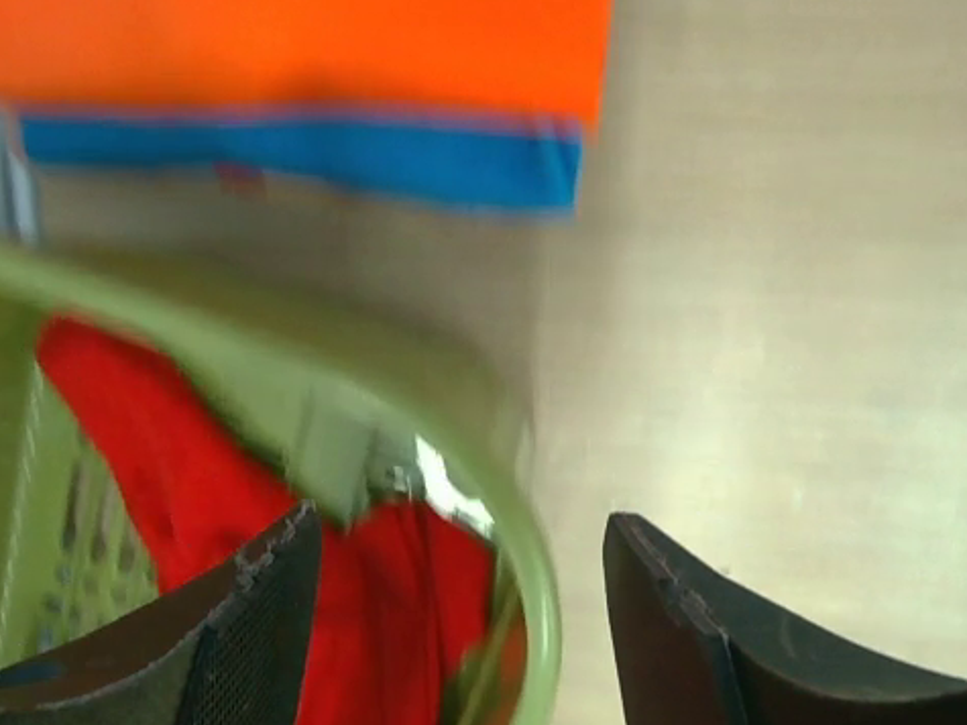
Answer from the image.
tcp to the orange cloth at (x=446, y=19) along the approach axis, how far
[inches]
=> approx. 6.6 inches
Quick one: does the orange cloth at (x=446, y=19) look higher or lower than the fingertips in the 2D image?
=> higher
